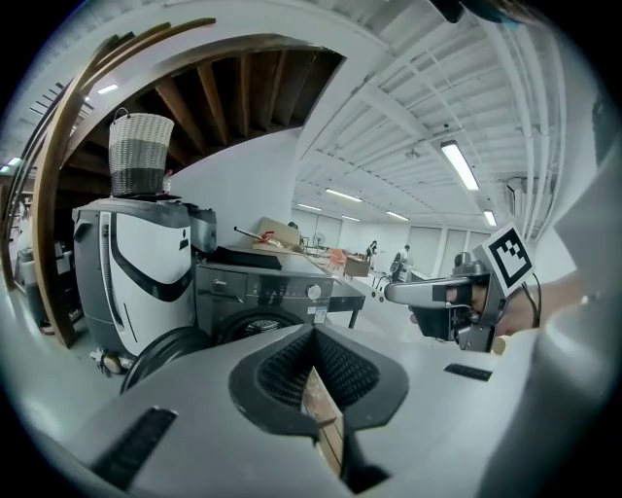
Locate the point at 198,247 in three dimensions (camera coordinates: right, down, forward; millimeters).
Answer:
(-1052, -41, 1183)

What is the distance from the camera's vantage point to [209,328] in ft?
1.740

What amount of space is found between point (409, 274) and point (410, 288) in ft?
20.412

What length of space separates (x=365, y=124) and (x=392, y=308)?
280.2cm

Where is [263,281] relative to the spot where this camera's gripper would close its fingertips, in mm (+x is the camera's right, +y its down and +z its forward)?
(-196, 65, 454)

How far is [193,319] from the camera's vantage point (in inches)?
33.65

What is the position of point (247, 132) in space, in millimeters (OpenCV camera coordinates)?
(-781, -1463, 1428)

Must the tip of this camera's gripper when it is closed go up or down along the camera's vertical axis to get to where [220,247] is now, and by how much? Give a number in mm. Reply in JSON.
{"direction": "up", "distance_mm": 79}

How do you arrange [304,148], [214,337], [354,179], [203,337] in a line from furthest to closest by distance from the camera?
[354,179] → [304,148] → [214,337] → [203,337]

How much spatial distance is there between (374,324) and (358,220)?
466.7 cm

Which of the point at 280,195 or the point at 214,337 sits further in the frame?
the point at 280,195

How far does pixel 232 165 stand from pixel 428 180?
3.600 metres

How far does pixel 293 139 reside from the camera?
5.983ft

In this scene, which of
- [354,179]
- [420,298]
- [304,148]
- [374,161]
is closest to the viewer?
[420,298]

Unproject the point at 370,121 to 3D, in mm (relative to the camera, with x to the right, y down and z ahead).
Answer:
(775, -1703, 1459)

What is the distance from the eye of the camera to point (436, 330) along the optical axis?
5.69 inches

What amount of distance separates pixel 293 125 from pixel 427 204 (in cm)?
437.0

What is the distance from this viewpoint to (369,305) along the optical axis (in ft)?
8.684

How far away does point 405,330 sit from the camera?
1.910 metres

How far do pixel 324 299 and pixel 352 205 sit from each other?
5304 millimetres

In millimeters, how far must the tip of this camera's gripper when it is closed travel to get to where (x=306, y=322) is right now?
619

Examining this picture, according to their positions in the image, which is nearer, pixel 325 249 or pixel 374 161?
pixel 374 161

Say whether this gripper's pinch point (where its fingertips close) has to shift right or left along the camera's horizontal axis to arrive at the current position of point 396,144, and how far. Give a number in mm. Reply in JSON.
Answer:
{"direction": "right", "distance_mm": 1294}

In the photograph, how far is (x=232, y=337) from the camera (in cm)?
57.0

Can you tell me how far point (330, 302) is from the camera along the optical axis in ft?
3.928

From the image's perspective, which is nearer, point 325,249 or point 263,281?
point 263,281

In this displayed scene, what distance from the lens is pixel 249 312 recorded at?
56.5cm
